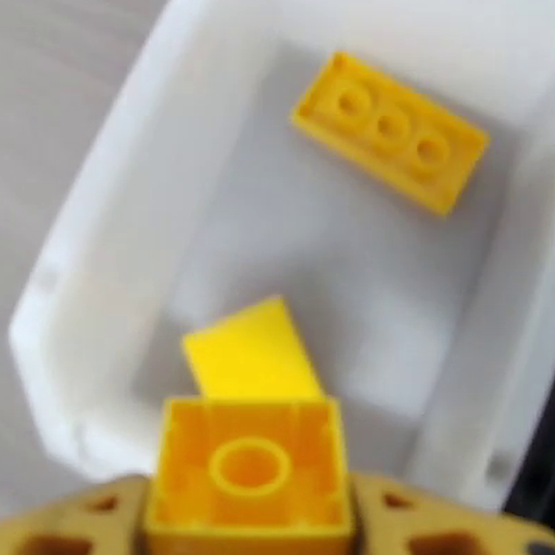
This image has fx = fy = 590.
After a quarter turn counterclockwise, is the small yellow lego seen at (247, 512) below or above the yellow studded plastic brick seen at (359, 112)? Below
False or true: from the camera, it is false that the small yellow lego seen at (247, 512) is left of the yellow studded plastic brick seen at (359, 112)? False
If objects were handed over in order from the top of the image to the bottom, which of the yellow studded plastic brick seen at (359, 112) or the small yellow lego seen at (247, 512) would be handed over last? The small yellow lego
